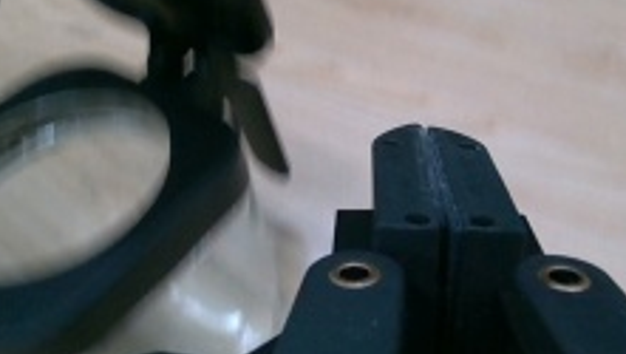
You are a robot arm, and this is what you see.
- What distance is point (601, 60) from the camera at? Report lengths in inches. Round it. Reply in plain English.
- In this image, the depth of point (601, 60) is roughly 11 in.
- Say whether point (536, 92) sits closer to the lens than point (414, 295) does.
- no
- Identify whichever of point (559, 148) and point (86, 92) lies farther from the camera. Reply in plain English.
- Of point (559, 148) and point (86, 92), the more distant from the viewpoint is point (559, 148).
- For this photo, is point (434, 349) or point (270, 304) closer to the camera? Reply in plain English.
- Of point (434, 349) and point (270, 304), the one in front from the camera's view is point (434, 349).
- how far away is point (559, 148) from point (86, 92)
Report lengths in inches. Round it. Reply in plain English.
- The 3D distance between point (86, 92) and point (559, 148) comes to 7 in.
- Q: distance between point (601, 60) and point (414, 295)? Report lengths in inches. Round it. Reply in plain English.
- A straight line from point (601, 60) to point (414, 295) would be 10 in long.
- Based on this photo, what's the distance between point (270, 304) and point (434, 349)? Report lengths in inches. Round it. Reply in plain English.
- The Euclidean distance from point (270, 304) to point (434, 349) measures 5 in.
